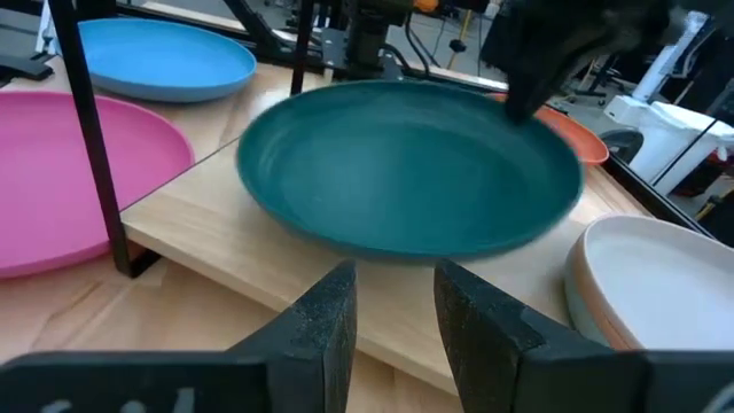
From the tips of the fingers, how far is it to the teal plate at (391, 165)?
=> 173 mm
